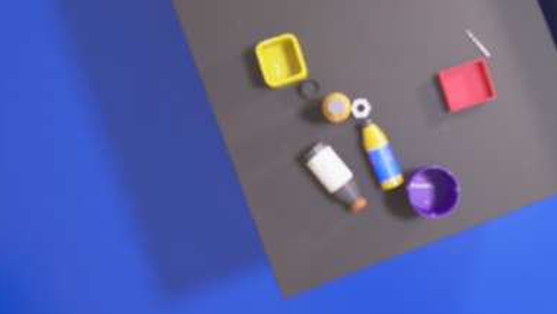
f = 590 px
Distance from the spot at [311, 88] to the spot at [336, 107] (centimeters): 13
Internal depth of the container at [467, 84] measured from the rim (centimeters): 3
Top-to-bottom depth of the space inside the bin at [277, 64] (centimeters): 6
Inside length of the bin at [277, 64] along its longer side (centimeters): 8
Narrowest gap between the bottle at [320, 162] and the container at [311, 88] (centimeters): 9
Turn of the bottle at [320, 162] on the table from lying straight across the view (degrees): 50
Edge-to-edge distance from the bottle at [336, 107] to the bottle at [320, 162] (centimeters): 4
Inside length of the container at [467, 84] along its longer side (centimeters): 9
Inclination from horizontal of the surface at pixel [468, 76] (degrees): 0
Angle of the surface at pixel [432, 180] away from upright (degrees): 89
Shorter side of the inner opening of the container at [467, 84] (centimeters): 7
